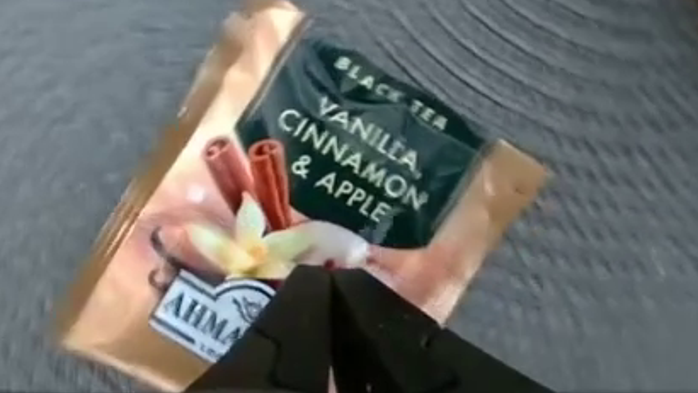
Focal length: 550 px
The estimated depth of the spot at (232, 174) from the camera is 0.095 meters.
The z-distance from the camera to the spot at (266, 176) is 0.096 meters.
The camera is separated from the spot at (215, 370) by 0.063 meters.
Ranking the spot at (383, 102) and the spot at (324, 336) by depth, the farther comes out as the spot at (383, 102).
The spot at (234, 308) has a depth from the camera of 0.097 meters.
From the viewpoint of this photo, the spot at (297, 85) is 0.096 meters away.
